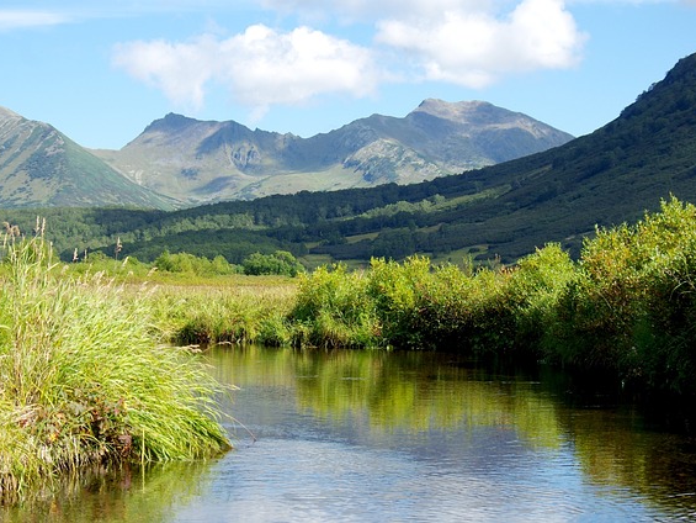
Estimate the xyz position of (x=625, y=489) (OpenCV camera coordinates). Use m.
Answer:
(4.59, 3.76, 16.61)

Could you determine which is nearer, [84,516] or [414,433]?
[84,516]

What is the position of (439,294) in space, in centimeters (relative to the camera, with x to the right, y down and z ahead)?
(439, 157, 4823)

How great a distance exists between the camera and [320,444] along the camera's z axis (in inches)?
802

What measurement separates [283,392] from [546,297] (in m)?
15.6

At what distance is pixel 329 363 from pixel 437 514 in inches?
985

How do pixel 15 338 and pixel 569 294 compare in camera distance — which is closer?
pixel 15 338

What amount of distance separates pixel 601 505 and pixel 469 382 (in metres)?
16.7

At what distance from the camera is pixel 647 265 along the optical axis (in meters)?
30.4

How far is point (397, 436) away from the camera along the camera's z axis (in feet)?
70.7

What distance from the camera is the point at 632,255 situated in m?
34.5

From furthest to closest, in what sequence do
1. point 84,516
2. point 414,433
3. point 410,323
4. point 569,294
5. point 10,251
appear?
point 410,323 → point 569,294 → point 414,433 → point 10,251 → point 84,516

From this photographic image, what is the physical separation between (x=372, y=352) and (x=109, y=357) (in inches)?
1178

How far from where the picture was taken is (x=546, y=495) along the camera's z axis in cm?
1611

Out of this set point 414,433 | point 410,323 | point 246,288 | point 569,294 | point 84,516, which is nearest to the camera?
point 84,516

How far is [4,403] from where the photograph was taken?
14719mm

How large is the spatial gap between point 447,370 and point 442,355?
762 cm

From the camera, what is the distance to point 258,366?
1447 inches

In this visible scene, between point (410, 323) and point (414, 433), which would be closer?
point (414, 433)

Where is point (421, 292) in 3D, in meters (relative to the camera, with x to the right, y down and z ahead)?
(3.61, 1.53, 48.85)

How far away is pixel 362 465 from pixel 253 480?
2380 millimetres

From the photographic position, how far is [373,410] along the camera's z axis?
25632 mm

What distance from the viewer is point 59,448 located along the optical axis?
1594cm
